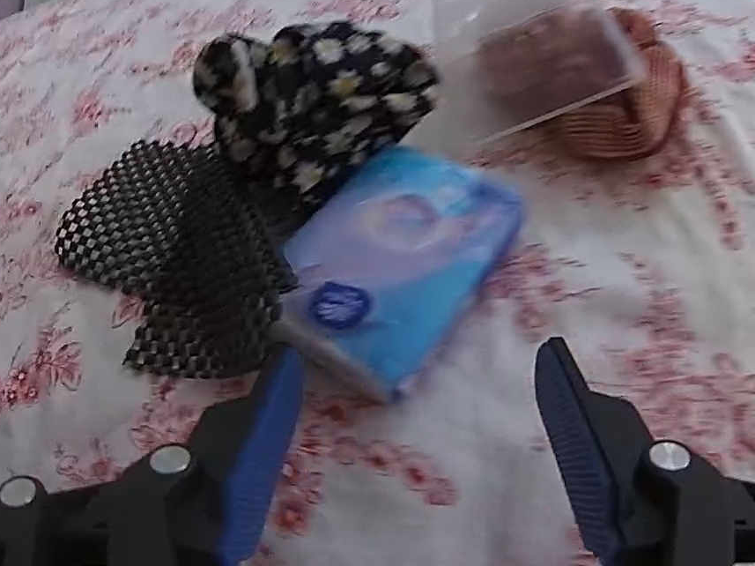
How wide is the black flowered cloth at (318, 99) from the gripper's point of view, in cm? About 6.5 centimeters, judging by the image.
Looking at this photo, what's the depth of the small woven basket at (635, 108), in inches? 6.8 inches from the camera.
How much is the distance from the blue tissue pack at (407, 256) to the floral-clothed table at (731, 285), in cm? That's roughly 10.4 centimeters.
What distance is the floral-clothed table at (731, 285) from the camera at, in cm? Depth: 15.2 centimeters.
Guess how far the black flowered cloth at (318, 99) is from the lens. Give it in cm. That's 16.1 centimeters.
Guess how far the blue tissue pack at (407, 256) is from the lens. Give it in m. Depth: 0.148 meters.
